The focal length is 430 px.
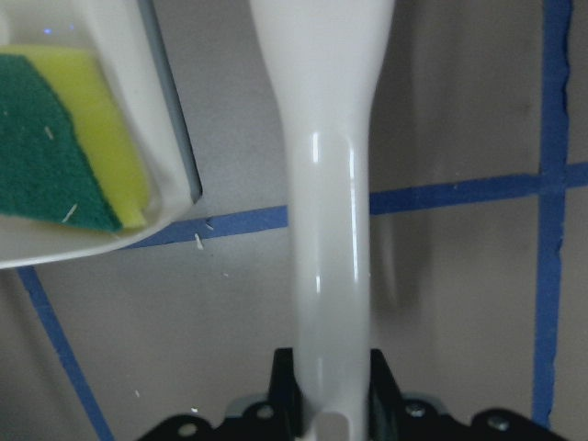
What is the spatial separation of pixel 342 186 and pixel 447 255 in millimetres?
87

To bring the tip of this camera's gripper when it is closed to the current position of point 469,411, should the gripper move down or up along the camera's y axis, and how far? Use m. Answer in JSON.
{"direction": "down", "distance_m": 0.037}

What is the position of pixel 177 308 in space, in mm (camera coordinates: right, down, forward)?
(-57, 42, 207)

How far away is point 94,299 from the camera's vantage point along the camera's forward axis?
210 mm

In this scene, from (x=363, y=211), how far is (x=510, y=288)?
0.10 meters

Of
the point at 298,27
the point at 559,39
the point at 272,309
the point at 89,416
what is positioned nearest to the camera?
the point at 298,27

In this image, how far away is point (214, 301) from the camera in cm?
20.4

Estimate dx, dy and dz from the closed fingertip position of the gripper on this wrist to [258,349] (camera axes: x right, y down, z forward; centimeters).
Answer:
(-3.0, 0.6, 5.2)

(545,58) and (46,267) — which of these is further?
(46,267)

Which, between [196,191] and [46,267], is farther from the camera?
[46,267]

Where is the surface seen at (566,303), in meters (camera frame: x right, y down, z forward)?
(0.118, 0.035, 0.185)

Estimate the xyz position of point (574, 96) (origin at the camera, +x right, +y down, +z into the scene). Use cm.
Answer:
(10.0, -4.5, 15.2)

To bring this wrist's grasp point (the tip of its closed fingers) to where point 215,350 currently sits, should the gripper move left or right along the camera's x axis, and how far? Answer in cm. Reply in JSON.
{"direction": "left", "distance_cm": 5.2}

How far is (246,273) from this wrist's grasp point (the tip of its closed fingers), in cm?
6.0

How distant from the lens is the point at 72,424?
248mm

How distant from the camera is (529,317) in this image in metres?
0.19

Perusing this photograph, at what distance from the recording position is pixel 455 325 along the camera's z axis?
195mm

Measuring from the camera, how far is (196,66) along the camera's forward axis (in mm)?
162

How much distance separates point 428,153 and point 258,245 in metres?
0.08

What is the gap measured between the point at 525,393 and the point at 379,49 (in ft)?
0.59

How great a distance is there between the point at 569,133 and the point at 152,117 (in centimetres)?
15.9

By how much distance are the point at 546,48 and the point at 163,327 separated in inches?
7.90

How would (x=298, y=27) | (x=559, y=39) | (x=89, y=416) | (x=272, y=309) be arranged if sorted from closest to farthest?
1. (x=298, y=27)
2. (x=559, y=39)
3. (x=272, y=309)
4. (x=89, y=416)

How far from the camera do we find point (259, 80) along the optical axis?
0.529 ft

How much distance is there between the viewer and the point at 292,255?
0.13 metres

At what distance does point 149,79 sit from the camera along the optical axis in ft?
0.54

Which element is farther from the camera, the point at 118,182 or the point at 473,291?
the point at 473,291
